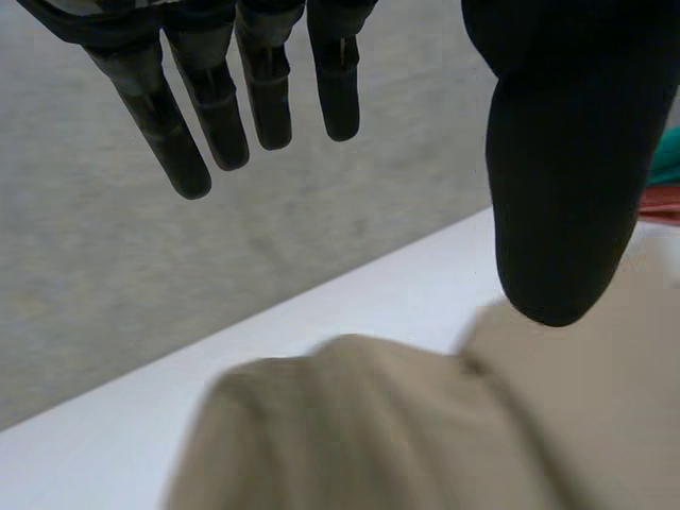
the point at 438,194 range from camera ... 81.4 centimeters.
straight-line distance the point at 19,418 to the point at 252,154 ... 49.7 centimeters.
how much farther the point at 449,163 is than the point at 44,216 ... 26.4 centimeters.
